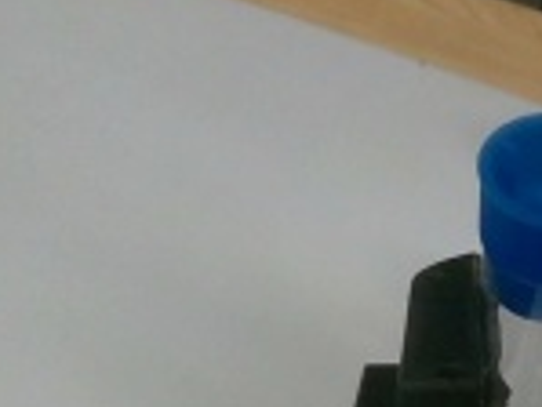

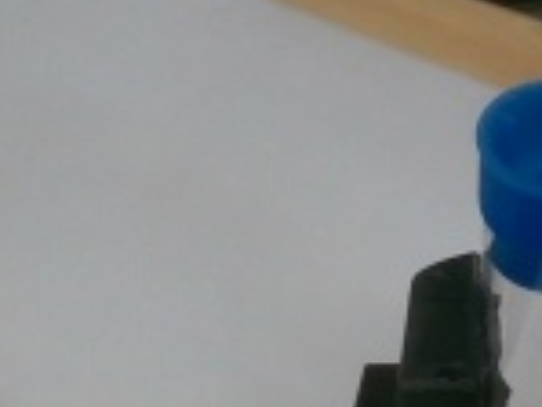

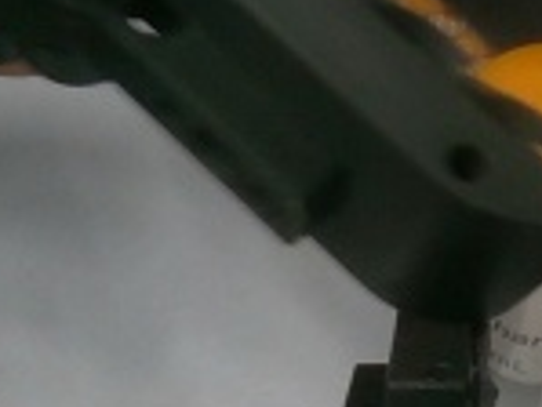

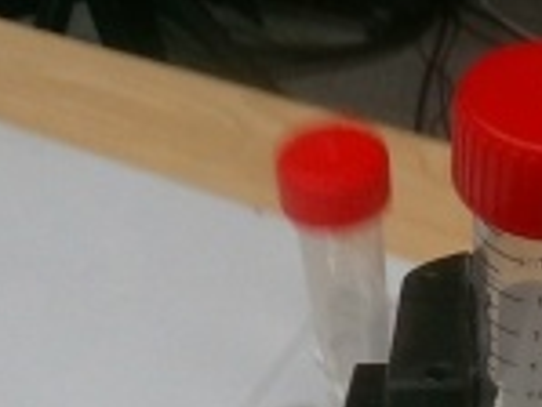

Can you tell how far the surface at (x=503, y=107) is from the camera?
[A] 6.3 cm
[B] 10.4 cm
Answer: A
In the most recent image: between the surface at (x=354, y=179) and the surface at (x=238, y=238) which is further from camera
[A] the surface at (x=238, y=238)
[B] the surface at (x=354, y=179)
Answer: A
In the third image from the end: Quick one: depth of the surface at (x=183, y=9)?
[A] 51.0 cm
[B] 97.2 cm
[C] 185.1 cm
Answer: A
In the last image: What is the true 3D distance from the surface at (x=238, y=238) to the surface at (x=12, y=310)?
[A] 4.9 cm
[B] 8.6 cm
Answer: B
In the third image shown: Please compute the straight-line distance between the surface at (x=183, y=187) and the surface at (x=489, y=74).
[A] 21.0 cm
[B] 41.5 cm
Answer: A
